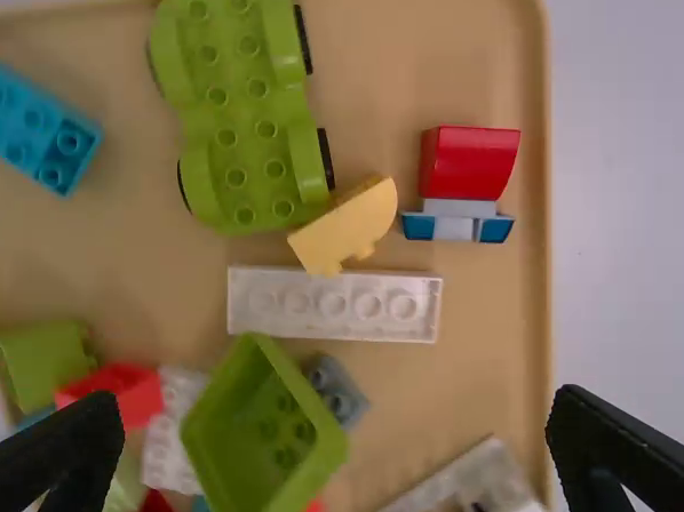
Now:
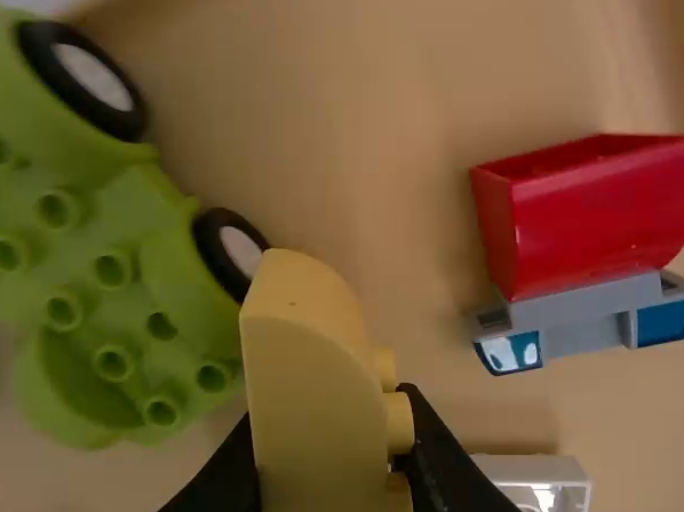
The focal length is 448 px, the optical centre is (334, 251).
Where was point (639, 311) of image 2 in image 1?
[484, 220]
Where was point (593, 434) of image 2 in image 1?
[448, 301]
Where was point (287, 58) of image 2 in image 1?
[349, 46]
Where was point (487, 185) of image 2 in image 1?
[429, 135]
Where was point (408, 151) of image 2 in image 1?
[395, 113]
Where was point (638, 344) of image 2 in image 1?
[480, 240]
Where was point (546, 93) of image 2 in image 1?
[468, 105]
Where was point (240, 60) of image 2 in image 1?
[325, 38]
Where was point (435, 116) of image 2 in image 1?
[413, 99]
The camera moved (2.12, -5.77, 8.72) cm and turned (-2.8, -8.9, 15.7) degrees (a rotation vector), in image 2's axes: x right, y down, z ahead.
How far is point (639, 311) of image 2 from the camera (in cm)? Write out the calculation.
Match in image 1: (484, 220)
Lens distortion: small
Without the rotation = (484, 220) rotated by (2.8, 8.9, -15.7) degrees = (548, 143)
Parallax in y = 143 - 311 = -168 px
Pixels from centre = 143 - 251 = -108 px
Depth = (focal length * move down - pixels from centre * move ahead) / parallax = (448 * (-5.77) - (-108) * 8.72) / (-168) = (-2584.96 - (-941.76)) / (-168) = -1643.2 / (-168) = 9.8 cm
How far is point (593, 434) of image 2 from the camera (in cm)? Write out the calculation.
Match in image 1: (448, 301)
Lens distortion: small
Without the rotation = (448, 301) rotated by (2.8, 8.9, -15.7) degrees = (532, 237)
Parallax in y = 237 - 434 = -197 px
Pixels from centre = 237 - 251 = -14 px
Depth = (focal length * move down - pixels from centre * move ahead) / parallax = (448 * (-5.77) - (-14) * 8.72) / (-197) = (-2584.96 - (-122.08)) / (-197) = -2462.88 / (-197) = 12.5 cm
